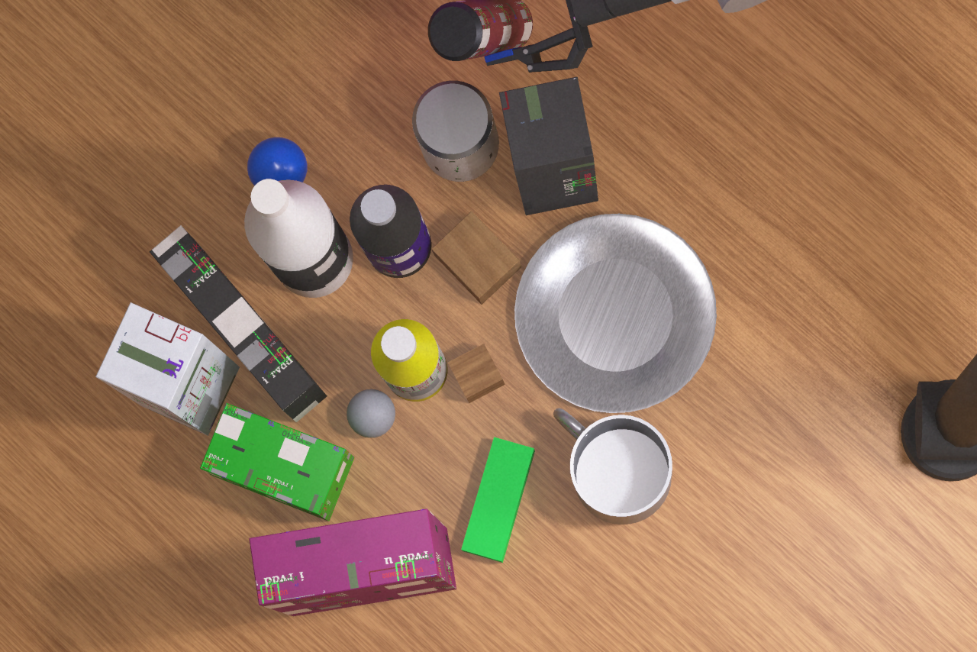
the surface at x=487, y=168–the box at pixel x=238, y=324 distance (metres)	0.29
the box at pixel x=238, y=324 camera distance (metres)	2.48
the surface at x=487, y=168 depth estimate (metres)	2.57
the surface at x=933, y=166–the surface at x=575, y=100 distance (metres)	0.39
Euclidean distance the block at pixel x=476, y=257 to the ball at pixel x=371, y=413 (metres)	0.18
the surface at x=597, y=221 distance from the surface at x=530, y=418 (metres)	0.20
